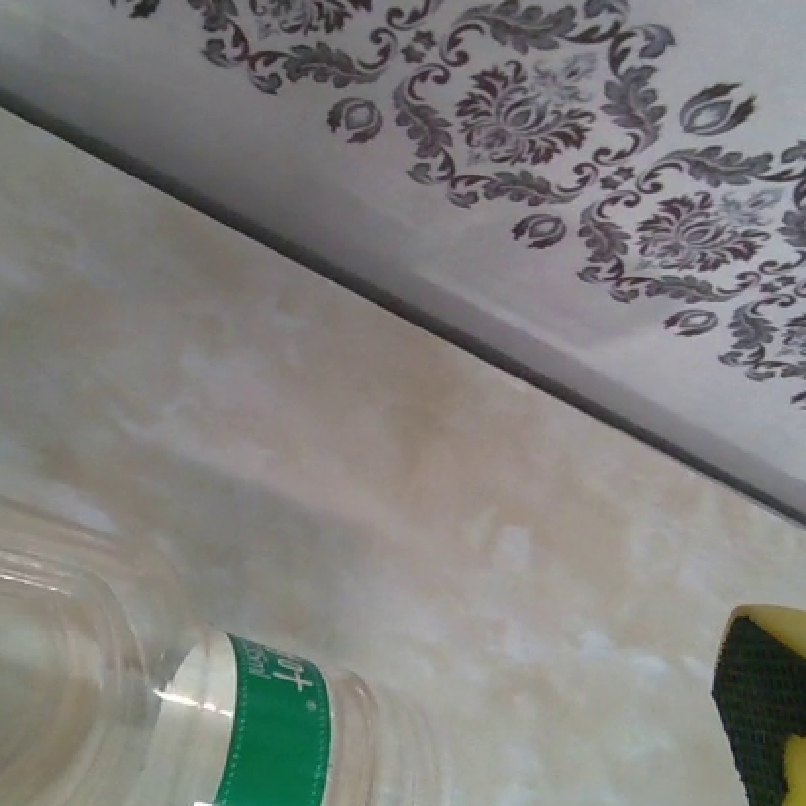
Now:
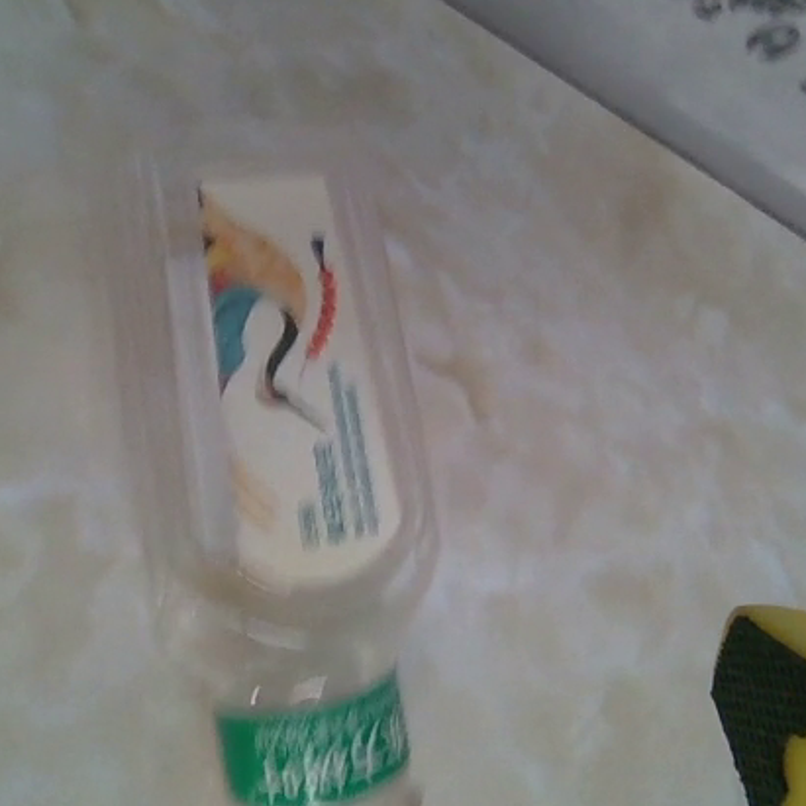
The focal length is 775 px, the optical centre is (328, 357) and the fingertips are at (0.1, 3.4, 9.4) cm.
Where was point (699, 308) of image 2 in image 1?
[495, 528]
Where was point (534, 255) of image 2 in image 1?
[286, 499]
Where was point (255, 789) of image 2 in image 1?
out of view
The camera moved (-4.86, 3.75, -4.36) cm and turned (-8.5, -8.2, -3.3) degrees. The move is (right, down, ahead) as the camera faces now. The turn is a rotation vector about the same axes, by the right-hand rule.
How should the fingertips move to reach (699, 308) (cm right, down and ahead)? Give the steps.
Match in image 1: (495, 528)
Lens distortion: small
Corrected for the turn = (495, 528) rotated by (8.5, 8.2, 3.3) degrees = (603, 427)
Disparity in y = 427 - 308 = 119 px
Pixels from centre = 427 - 357 = 70 px
Depth = (focal length * move down - pixels from centre * move ahead) / disparity = (775 * 3.75 - 70 * (-4.36)) / 119 = (2906.25 - (-305.2)) / 119 = 3211.45 / 119 = 27.0 cm
Right of the camera = (x - centre x) * depth / focal length = (699 - 328) * 27.0 / 775 = 12.9 cm
Down from the camera = (y - centre y) * depth / focal length = (308 - 357) * 27.0 / 775 = -1.7 cm
From the fingertips = (right, down, depth) - fingertips = (12.9, -1.7, 27.0) - (0.1, 3.4, 9.4) = (12.8, -5.1, 17.6) cm
Between the fingers? no
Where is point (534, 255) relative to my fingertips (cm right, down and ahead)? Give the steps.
Match in image 1: (286, 499)
Lens distortion: small
Corrected for the turn = (286, 499) rotated by (8.5, 8.2, 3.3) degrees = (392, 383)
Disparity in x = 392 - 534 = -142 px
Pixels from centre = 392 - 328 = 64 px
Depth = (focal length * move right - pixels from centre * move ahead) / disparity = (775 * (-4.86) - 64 * (-4.36)) / (-142) = (-3766.5 - (-279.04)) / (-142) = -3487.46 / (-142) = 24.6 cm
Right of the camera = (x - centre x) * depth / focal length = (534 - 328) * 24.6 / 775 = 6.5 cm
Down from the camera = (y - centre y) * depth / focal length = (255 - 357) * 24.6 / 775 = -3.2 cm
From the fingertips = (right, down, depth) - fingertips = (6.5, -3.2, 24.6) - (0.1, 3.4, 9.4) = (6.4, -6.6, 15.2) cm
Between the fingers? no
